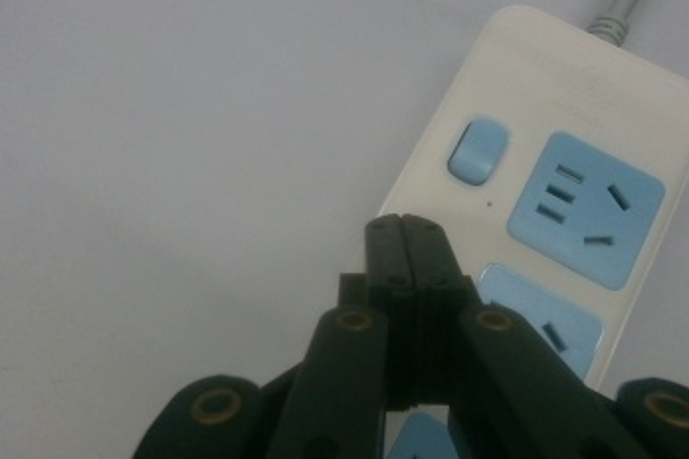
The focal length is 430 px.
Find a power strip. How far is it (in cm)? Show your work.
Position in the image: (549, 165)
Edge pixels: (428, 129), (658, 244)
Size in the image = sqrt((658 - 428)^2 + (244 - 129)^2) = 257 px
True size ≈ 7.0 cm
Depth = focal length * true size / size in the image = 430 * 7.0 / 257 = 11.7 cm
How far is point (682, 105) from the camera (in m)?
0.123
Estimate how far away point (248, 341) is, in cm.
13.9
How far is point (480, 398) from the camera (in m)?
0.063
